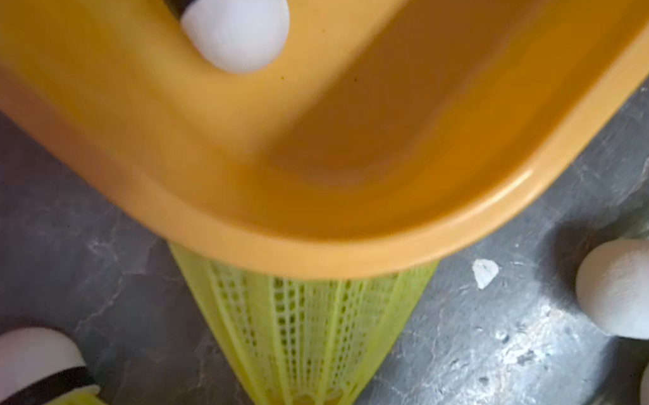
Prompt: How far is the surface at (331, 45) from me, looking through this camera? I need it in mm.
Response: 128mm

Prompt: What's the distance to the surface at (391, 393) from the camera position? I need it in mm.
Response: 130mm

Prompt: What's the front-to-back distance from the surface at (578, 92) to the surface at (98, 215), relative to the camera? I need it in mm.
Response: 67mm

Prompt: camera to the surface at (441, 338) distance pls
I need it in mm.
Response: 129mm

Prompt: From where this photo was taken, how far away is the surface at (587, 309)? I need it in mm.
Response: 116mm

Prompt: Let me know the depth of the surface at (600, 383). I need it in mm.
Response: 127mm

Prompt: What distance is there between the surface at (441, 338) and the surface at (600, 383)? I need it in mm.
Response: 55mm

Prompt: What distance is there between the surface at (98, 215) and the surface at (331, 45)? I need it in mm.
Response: 84mm

